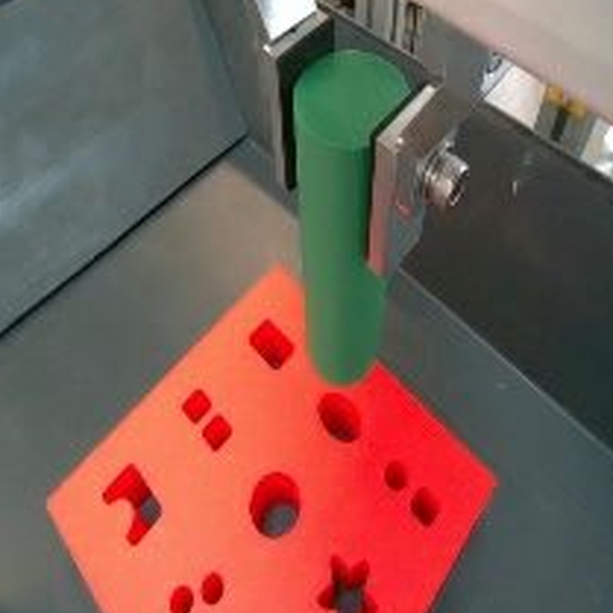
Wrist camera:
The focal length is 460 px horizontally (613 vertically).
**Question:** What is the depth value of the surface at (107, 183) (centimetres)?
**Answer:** About 48.6 centimetres from the camera.

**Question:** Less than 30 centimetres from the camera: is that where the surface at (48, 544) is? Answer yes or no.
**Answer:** No

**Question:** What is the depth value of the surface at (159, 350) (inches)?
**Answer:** Roughly 16.9 inches from the viewpoint.

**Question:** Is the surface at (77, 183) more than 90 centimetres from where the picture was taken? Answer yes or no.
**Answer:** No

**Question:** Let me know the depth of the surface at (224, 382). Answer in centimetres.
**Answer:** The depth is 36.4 centimetres.

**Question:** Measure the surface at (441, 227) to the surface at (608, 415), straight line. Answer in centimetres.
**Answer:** It's about 17.8 centimetres.

